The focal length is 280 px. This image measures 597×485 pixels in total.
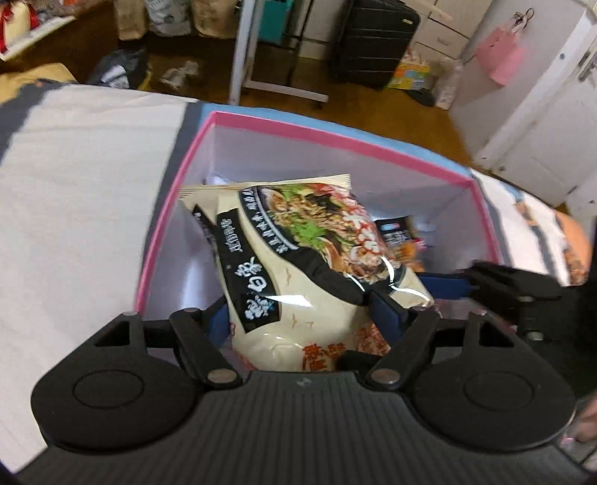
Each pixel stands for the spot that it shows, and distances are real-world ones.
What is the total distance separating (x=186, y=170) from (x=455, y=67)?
177.6 cm

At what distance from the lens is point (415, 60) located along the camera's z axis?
1.33m

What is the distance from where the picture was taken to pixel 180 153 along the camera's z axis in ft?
1.06

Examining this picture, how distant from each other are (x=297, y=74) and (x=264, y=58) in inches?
7.60

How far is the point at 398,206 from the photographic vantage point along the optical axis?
316mm

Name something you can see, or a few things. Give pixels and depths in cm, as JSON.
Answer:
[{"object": "cream noodle packet", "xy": [299, 268], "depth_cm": 13.9}, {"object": "white bed", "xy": [74, 178], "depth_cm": 26.2}, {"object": "pink-rimmed box", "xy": [175, 194], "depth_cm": 17.3}]

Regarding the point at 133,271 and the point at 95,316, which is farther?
the point at 133,271

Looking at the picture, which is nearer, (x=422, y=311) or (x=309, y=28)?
(x=422, y=311)

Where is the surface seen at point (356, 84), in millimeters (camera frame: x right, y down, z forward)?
(303, -804, 1370)

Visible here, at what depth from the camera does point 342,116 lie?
1186 mm

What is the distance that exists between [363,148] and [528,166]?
5.285ft

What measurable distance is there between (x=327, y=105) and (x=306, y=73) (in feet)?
0.95

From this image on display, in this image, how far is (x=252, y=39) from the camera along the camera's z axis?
88.1 cm

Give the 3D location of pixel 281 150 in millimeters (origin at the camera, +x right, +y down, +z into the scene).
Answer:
(-20, -76, 256)

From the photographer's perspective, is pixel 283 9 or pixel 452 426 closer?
pixel 452 426

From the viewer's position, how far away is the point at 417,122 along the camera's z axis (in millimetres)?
1346

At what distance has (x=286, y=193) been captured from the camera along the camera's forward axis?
0.584 ft

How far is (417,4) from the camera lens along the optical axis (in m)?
1.06
